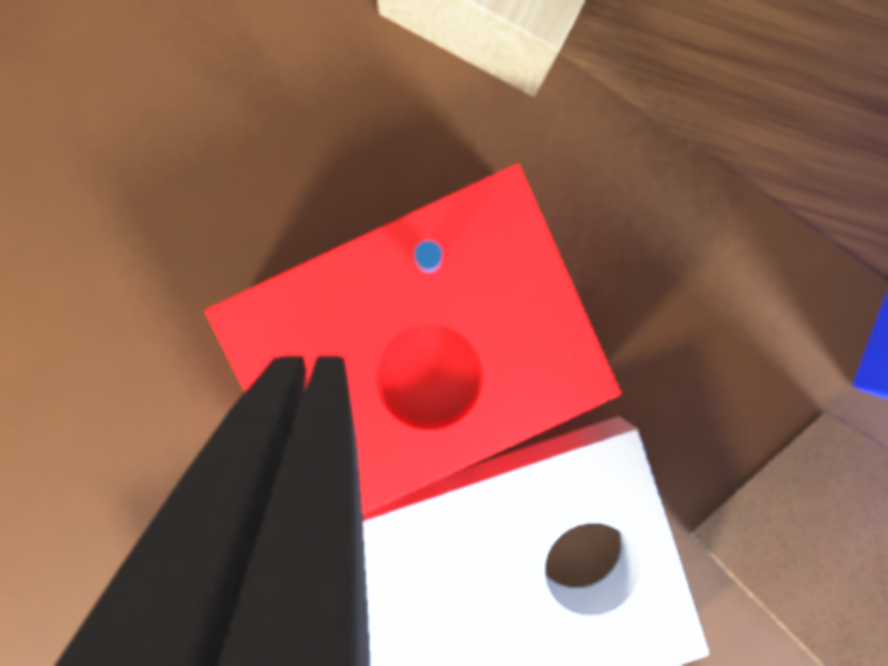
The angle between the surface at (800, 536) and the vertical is 34°.
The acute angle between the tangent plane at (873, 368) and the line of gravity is 0°.
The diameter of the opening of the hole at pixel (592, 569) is 3.5 centimetres.
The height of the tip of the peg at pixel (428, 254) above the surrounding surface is 2.5 centimetres.
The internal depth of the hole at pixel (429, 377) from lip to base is 1.0 centimetres.
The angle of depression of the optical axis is 86°.
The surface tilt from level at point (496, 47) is 90°.
